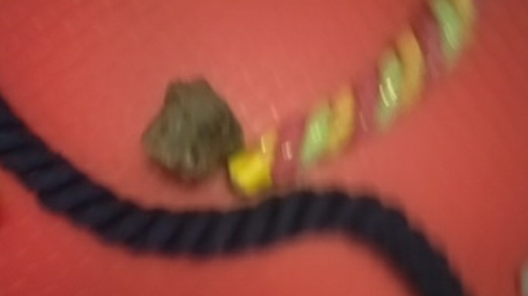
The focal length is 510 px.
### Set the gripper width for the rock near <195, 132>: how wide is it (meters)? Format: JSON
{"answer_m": 0.030}

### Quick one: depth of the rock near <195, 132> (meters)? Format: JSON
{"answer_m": 0.168}

